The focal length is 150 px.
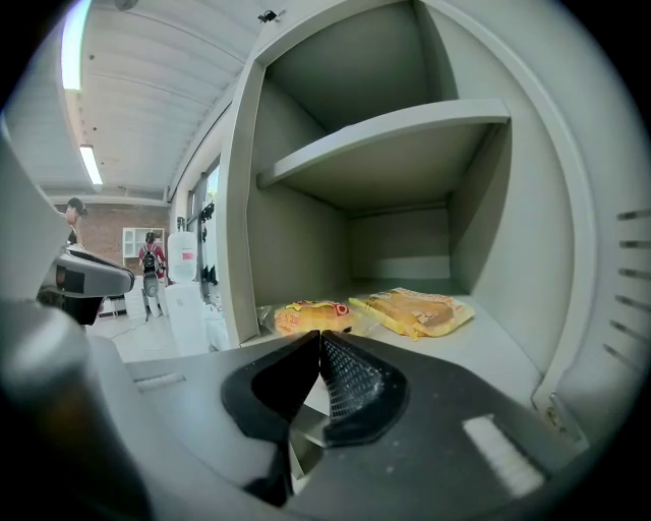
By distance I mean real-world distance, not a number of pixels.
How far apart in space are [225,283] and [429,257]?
46.5 cm

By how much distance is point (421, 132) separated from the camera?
4.00 inches

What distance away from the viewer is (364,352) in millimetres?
66

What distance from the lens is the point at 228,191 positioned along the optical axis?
135 mm

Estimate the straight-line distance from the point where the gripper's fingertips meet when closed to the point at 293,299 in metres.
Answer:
0.150

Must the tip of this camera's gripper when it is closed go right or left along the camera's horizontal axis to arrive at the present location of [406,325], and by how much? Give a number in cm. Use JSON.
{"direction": "right", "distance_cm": 8.7}

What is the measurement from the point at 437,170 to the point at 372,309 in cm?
21.9

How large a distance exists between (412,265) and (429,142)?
0.359m

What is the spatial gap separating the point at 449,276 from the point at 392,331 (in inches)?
13.39

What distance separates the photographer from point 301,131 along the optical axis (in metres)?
0.267

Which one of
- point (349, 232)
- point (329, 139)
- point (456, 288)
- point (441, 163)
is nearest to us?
point (329, 139)

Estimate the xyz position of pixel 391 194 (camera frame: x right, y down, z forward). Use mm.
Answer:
(140, -129, 295)

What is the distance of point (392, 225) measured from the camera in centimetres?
42.8

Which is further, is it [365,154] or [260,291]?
[260,291]

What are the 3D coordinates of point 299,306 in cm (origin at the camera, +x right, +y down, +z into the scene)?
(-2.6, 5.2, 15.3)

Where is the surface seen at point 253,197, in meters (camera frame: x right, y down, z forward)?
(-0.095, -0.079, 0.189)

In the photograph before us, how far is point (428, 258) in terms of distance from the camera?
0.384m

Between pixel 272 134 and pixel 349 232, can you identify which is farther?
pixel 349 232

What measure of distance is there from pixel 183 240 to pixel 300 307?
1.515m

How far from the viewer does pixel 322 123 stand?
0.329 meters

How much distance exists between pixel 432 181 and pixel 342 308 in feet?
0.845

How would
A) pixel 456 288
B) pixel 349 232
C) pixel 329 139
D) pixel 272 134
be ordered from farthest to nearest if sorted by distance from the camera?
pixel 349 232 → pixel 456 288 → pixel 272 134 → pixel 329 139

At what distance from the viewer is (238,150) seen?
0.457 ft

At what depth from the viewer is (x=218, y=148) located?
1.574m

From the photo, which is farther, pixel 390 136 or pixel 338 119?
pixel 338 119

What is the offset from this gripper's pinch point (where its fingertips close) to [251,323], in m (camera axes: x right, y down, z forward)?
(-0.072, 0.020, 0.044)

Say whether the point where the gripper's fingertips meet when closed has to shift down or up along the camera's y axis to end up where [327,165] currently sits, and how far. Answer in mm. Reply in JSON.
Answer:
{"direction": "up", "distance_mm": 160}
